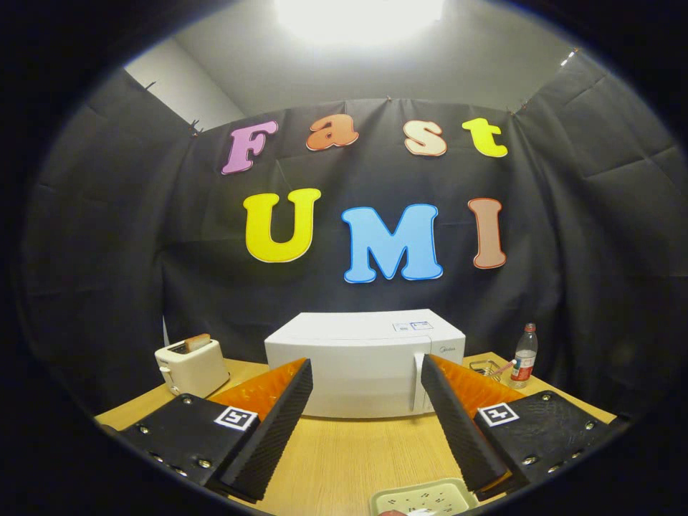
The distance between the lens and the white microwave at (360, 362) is 39 centimetres.
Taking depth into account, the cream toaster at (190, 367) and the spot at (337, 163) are 91 centimetres apart.
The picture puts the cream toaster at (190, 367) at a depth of 43 centimetres.
